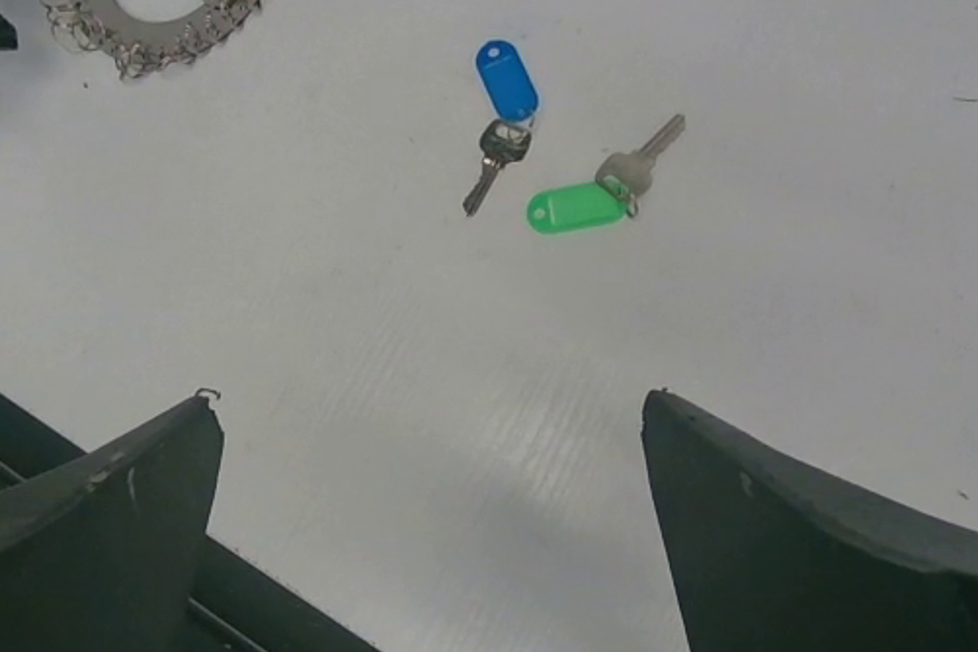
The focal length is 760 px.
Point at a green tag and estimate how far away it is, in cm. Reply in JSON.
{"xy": [576, 205], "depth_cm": 36.6}
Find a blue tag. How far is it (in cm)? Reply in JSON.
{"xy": [516, 98], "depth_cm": 38.3}
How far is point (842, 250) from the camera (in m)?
0.337
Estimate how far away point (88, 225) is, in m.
0.431
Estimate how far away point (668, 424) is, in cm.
13.6
